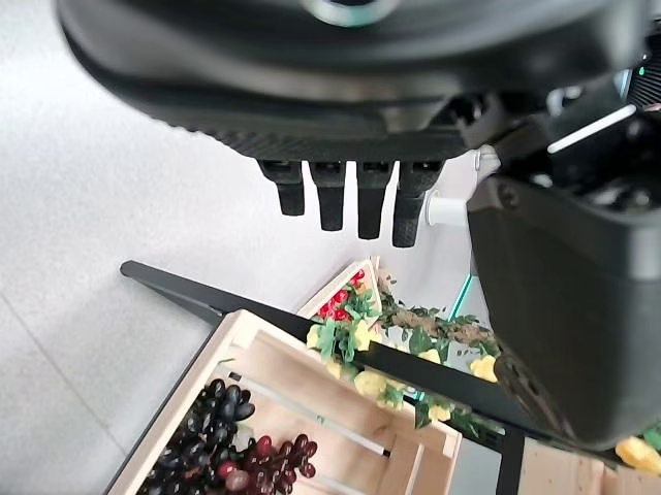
Report the depth value at the surface at (507,385). Use centimeters. A rough figure will do. Tell me briefly. Answer: 10 cm.
Where along the depth axis is the surface at (133,250), counting from the camera? Use centimeters. A rough figure will do. Answer in a sentence. Answer: The camera is 61 cm from the surface at (133,250).
Hey, which is nearer the camera, the surface at (155,336) or the surface at (368,352)? Tell me briefly. Answer: Should be the surface at (368,352).
The surface at (133,250) to the surface at (507,385), how far? Use centimeters. A rough figure will do. Tell me briefly. Answer: Close to 69 cm.
What's the distance from my viewpoint to the surface at (322,132)? Use centimeters. A rough figure will do. Tell me briefly. Answer: About 6 cm from the camera.
How far is the surface at (325,404) from where the picture was taken? Use centimeters. A rough figure will do. Tell me briefly. Answer: Somewhere near 45 cm.
